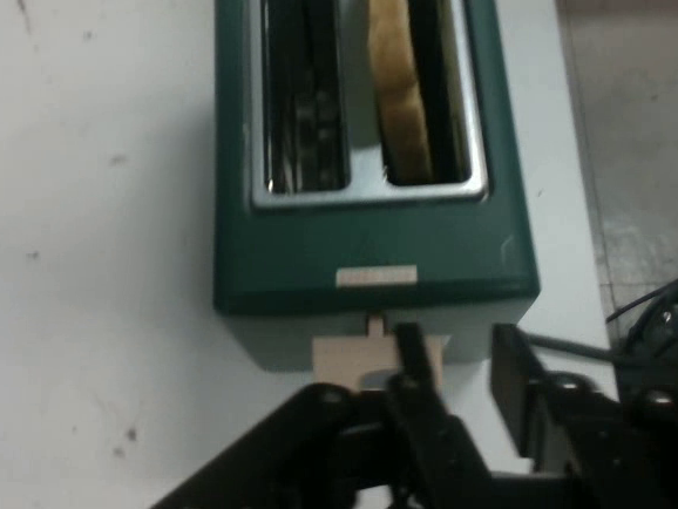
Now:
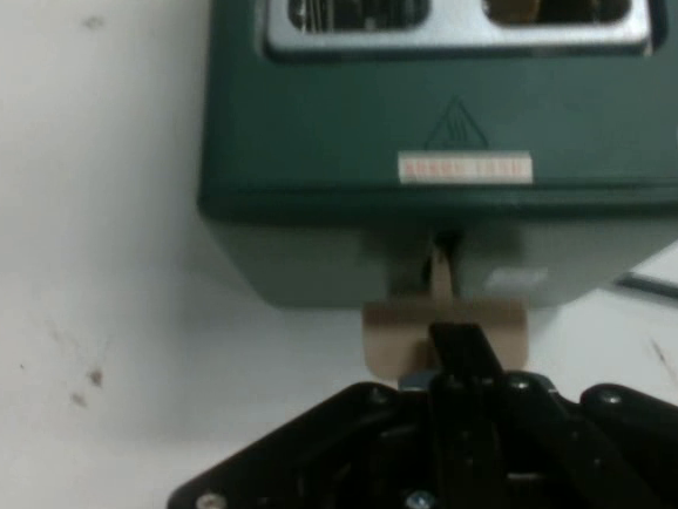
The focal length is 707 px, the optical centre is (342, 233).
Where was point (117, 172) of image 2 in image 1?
[142, 273]
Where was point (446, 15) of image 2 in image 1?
[362, 182]
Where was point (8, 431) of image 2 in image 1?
[65, 480]
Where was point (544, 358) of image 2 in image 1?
[472, 397]
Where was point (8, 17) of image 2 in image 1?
[52, 158]
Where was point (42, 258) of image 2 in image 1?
[86, 343]
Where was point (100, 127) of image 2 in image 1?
[127, 239]
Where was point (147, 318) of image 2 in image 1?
[169, 385]
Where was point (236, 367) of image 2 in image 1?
[240, 419]
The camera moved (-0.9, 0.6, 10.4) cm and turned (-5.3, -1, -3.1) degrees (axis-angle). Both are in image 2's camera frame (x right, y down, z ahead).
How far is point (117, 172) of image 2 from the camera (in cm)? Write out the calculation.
Same point in image 1: (142, 273)
Lens distortion: small
Without the rotation = (142, 273) rotated by (5.3, 1, 3.1) degrees = (155, 197)
Parallax in x = 155 - 117 = 38 px
Pixels from centre = 155 - 342 = -187 px
Depth = (focal length * move right - pixels from centre * move ahead) / parallax = (707 * (-0.9) - (-187) * 10.4) / 38 = (-636.3 - (-1944.8)) / 38 = 1308.5 / 38 = 34.4 cm
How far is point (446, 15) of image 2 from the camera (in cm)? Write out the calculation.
Same point in image 1: (362, 182)
Lens distortion: small
Without the rotation = (362, 182) rotated by (5.3, 1, 3.1) degrees = (379, 117)
Parallax in y = 117 - 15 = 102 px
Pixels from centre = 117 - 233 = -116 px
Depth = (focal length * move down - pixels from centre * move ahead) / parallax = (707 * 0.6 - (-116) * 10.4) / 102 = (424.2 - (-1206.4)) / 102 = 1630.6 / 102 = 16.0 cm
